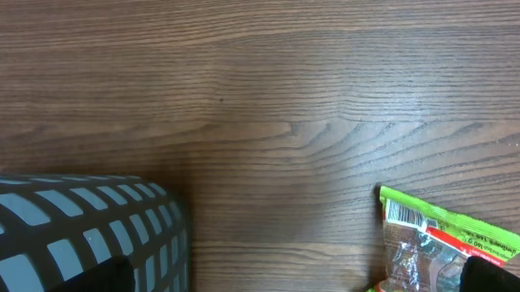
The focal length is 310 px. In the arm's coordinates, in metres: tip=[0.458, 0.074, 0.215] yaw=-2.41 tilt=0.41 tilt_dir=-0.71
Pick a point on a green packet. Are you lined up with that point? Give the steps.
Green packet: at (434, 236)
Spot straight below the gripper: (304, 187)
Error right in the picture ≈ 0.117 m
Error up in the picture ≈ -0.037 m
Picture right, in the arm's axes = (cos(yaw), sin(yaw)) = (cos(-2.41), sin(-2.41)) = (-0.744, -0.668)
Picture up, in the arm's axes = (-sin(yaw), cos(yaw)) = (0.668, -0.744)
Move = error right · picture right + error up · picture up = 0.117 · (-0.744, -0.668) + (-0.037) · (0.668, -0.744) = (-0.112, -0.051) m
Target = tip + move = (0.458, 0.074) + (-0.112, -0.051) = (0.346, 0.023) m
Distance to move = √((-0.112)² + (-0.051)²) = 0.123 m
Lined up (within 0.02 m)? 0.123 ≥ 0.02, so no
